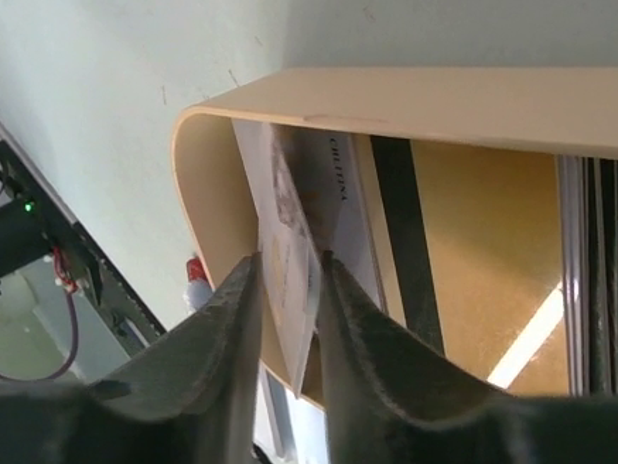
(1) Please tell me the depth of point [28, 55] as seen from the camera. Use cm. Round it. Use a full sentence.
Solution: The depth of point [28, 55] is 42 cm.
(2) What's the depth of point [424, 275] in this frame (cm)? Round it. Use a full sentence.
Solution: From where the picture was taken, point [424, 275] is about 16 cm away.
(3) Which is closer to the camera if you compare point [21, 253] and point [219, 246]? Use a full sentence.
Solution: The nearer to the camera, of point [21, 253] and point [219, 246], is point [219, 246].
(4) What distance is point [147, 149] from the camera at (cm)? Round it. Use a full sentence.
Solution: Point [147, 149] is at a depth of 33 cm.
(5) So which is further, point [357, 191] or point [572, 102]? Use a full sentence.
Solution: Of point [357, 191] and point [572, 102], the more distant from the viewpoint is point [357, 191].
